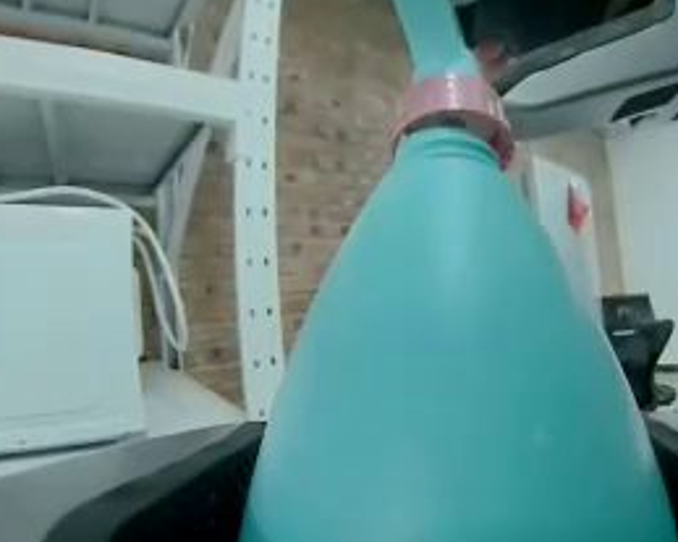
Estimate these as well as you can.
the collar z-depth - 0.081 meters
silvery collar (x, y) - can't see any silvery collar
